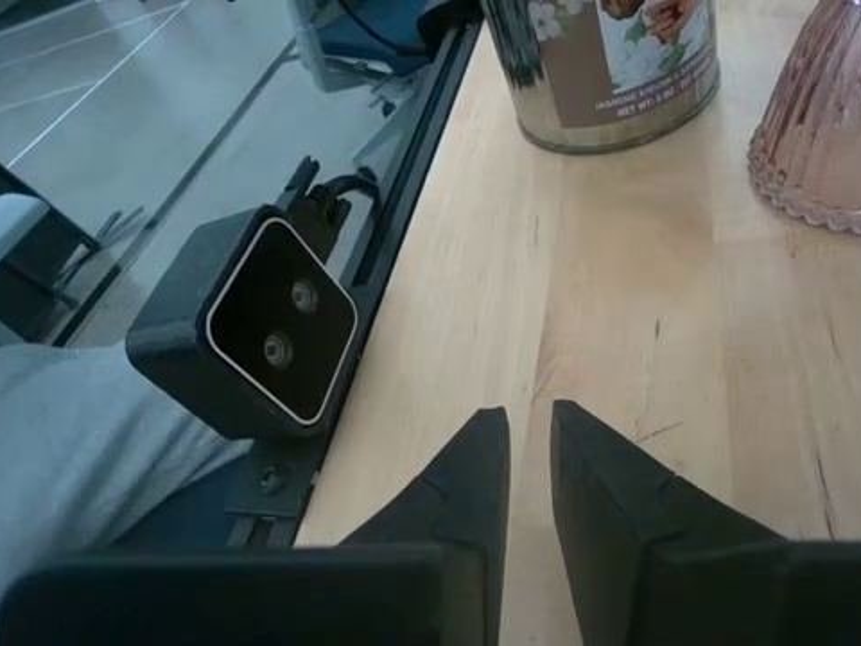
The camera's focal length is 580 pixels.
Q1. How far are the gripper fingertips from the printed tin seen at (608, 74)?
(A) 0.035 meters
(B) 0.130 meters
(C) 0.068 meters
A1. (B) 0.130 meters

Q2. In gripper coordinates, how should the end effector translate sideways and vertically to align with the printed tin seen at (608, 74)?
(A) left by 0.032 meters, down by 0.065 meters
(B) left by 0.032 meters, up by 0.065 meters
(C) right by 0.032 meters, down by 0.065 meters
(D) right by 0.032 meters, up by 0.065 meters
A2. (D) right by 0.032 meters, up by 0.065 meters

